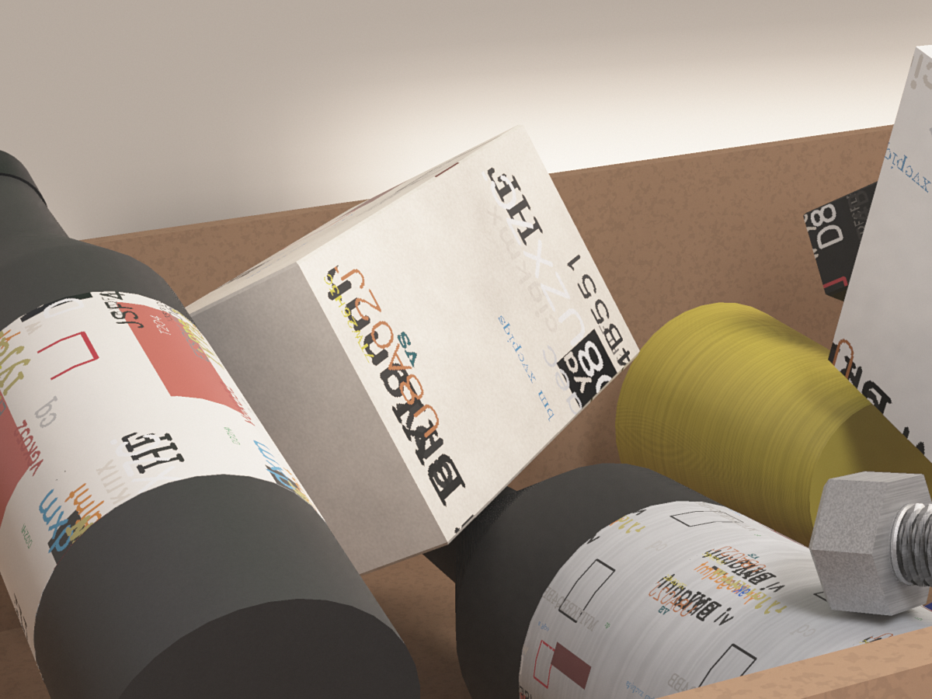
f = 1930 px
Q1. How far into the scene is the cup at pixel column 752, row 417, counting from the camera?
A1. 57.5 cm

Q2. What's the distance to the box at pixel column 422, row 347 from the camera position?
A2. 46.8 cm

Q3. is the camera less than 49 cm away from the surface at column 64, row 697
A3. yes

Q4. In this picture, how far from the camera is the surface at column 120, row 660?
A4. 32.0 cm

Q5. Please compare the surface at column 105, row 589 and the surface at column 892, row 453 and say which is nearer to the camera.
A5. the surface at column 105, row 589

